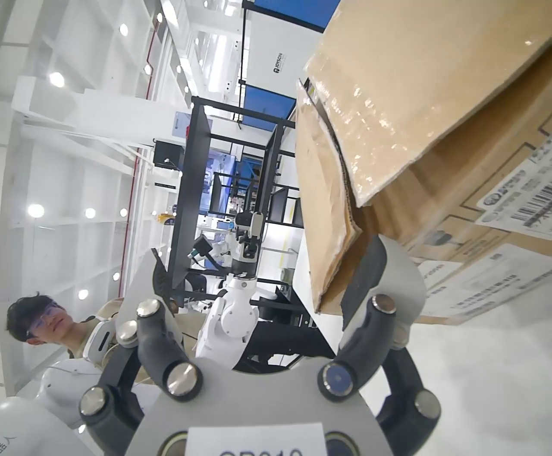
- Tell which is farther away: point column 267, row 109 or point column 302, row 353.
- point column 267, row 109
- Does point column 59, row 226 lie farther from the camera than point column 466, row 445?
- yep
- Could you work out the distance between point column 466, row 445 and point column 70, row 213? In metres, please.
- 6.11 meters
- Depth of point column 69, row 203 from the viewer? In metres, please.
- 4.30 meters
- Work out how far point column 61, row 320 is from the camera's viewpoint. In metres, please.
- 0.68 meters
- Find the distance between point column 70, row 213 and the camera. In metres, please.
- 4.38 meters
